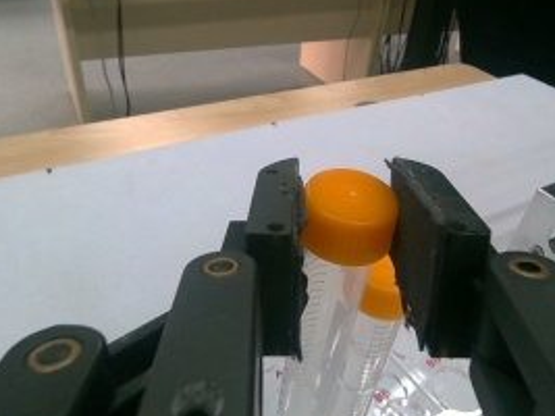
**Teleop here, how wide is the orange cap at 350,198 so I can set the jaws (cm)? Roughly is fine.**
2

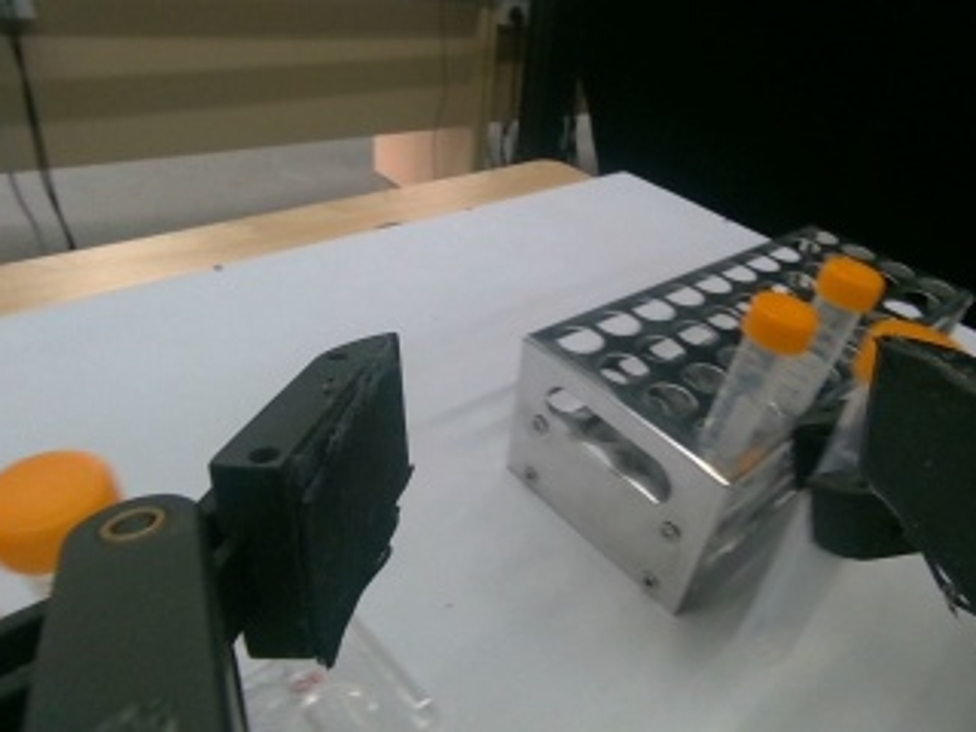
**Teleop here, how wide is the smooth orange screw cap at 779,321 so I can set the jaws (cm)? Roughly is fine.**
2

